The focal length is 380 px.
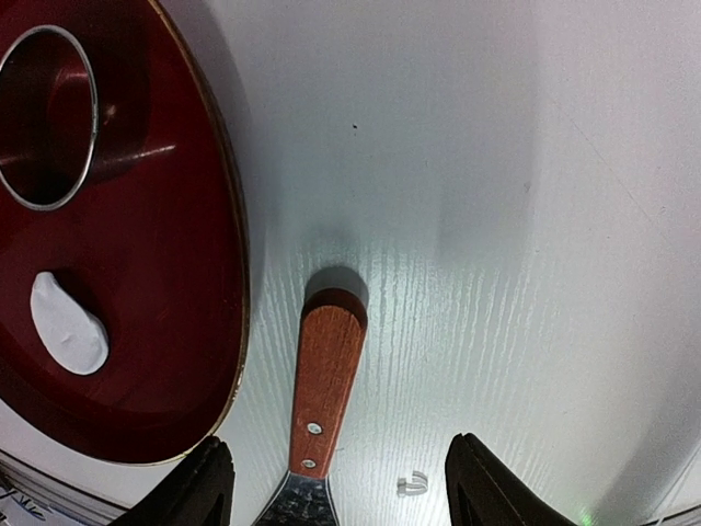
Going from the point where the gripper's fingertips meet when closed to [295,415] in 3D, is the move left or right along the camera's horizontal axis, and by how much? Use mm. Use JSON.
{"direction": "left", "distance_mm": 24}

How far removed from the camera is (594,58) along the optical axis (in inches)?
4.12

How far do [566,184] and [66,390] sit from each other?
0.314 meters

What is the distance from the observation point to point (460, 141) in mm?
125

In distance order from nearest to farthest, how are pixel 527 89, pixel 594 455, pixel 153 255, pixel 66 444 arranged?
pixel 527 89 < pixel 153 255 < pixel 594 455 < pixel 66 444

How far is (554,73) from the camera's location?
110mm

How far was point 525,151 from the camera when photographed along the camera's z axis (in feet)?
0.402

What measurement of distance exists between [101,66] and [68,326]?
14.7cm

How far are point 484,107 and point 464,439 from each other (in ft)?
0.350

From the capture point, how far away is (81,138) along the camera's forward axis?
0.135 metres

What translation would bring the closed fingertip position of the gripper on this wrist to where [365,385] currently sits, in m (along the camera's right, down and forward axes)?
(0.008, 0.005, 0.076)

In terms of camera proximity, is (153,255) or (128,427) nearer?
(153,255)

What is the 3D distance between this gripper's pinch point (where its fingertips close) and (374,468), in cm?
12.0

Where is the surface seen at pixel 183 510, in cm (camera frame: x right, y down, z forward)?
(-3.4, 5.3, 6.4)

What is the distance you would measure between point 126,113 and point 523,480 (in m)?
0.277

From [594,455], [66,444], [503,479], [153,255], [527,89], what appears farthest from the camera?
[66,444]

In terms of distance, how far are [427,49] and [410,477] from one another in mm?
213

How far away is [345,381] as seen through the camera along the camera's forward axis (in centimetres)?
15.0

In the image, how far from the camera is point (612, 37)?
100 mm

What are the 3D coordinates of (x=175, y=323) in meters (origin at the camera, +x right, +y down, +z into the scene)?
(-0.079, 0.028, 0.166)

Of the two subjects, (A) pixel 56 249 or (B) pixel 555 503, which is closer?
(A) pixel 56 249

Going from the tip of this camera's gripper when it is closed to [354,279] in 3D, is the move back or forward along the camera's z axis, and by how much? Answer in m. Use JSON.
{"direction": "forward", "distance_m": 0.056}

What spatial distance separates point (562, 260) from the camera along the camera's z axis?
13.6cm

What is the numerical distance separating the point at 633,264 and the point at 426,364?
104mm

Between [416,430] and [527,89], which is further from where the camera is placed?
[416,430]

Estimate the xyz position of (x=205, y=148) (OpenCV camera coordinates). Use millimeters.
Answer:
(-52, -44, 133)

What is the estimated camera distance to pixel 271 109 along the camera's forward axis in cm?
12.8
